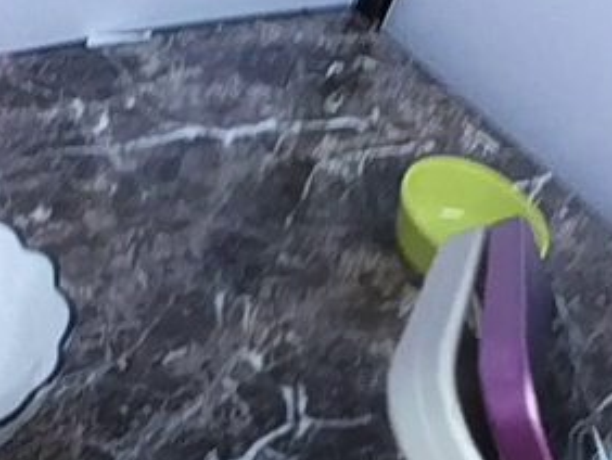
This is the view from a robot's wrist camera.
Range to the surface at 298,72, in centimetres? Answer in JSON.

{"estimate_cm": 67.4}

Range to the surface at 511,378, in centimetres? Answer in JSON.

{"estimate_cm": 10.4}

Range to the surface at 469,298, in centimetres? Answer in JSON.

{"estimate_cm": 12.2}

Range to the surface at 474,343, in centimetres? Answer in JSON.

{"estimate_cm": 11.4}

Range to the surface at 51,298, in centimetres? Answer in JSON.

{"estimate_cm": 36.4}

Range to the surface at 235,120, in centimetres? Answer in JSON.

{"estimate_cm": 58.9}

